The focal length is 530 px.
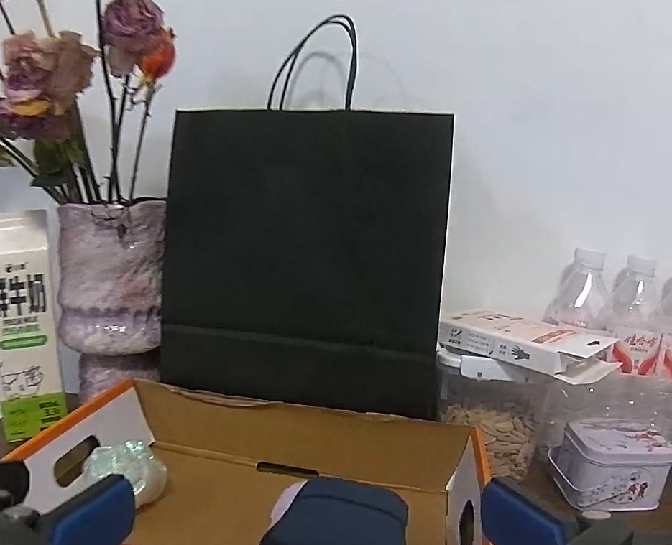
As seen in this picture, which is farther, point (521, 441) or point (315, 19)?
point (315, 19)

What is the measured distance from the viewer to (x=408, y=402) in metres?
0.452

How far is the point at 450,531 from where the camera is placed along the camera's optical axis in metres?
0.378

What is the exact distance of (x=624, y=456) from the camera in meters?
0.409

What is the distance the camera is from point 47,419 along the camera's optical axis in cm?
48.4

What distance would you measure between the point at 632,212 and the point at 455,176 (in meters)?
0.199

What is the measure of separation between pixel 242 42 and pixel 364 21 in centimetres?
13.4

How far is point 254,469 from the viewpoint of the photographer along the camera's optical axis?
468 mm

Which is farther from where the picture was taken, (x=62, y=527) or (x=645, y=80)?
(x=645, y=80)

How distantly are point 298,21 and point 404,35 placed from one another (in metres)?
0.113

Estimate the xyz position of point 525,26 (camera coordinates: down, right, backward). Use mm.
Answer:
(-268, 201, -503)

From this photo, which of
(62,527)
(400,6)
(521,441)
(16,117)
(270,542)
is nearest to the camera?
(62,527)

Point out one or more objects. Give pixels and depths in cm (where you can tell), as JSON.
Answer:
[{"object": "dark blue pouch", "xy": [336, 537], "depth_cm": 23.1}, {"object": "black paper bag", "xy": [305, 261], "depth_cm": 45.8}, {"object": "brown table", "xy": [668, 526]}, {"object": "open cardboard box", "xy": [309, 447], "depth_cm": 46.1}]

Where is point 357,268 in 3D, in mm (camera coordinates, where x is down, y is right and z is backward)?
(-3, 18, -449)

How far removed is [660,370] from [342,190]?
0.374 meters

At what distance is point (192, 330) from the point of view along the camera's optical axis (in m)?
0.484

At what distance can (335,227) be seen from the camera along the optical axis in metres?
0.450

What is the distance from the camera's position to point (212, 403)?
47.3 cm
